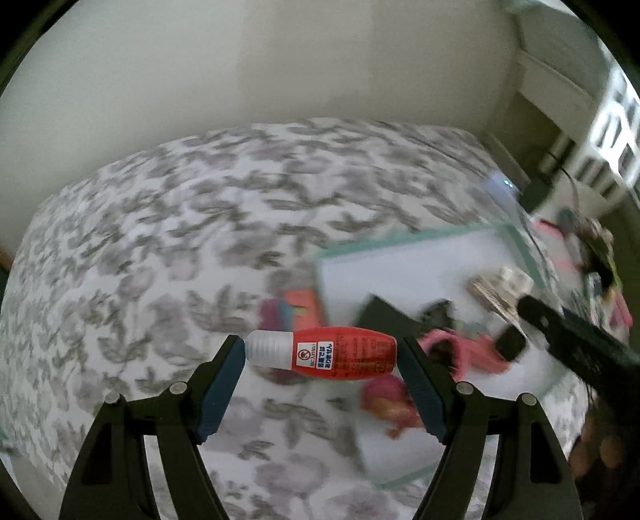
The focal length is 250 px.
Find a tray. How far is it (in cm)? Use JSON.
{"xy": [400, 239], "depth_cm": 24.6}
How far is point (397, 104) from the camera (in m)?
0.42
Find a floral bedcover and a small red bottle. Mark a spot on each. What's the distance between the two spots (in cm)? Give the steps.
Floral bedcover: pixel (180, 239), depth ≈ 27.4 cm
Small red bottle: pixel (343, 352), depth ≈ 10.6 cm
Offset in the image plane ≈ 20.3 cm
Depth offset = 27.4 - 10.6 = 16.8 cm
Distance = √(offset in the image plane² + depth offset²) = √(20.3² + 16.8²) = 26.4 cm
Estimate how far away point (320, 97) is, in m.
0.40
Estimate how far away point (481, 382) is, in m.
0.20
